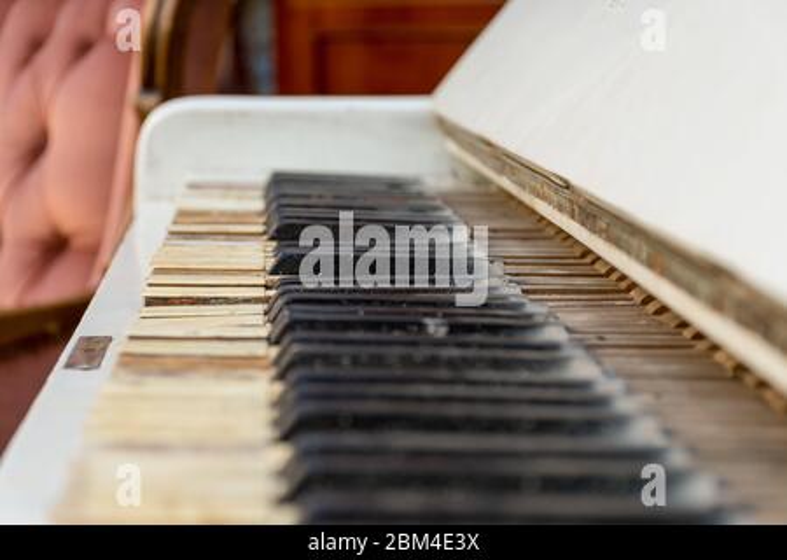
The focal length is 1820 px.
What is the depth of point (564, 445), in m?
0.506
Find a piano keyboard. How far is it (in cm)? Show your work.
Pixel: (376, 378)
Edges: (119, 363), (712, 478)
Apparent size = sqrt((712 - 119)**2 + (478 - 363)**2) = 604 px
Actual size ~ 18.0 cm
Depth = focal length * actual size / apparent size = 1820 * 18.0 / 604 = 54.2 cm
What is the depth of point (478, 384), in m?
0.547
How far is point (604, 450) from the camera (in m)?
0.504
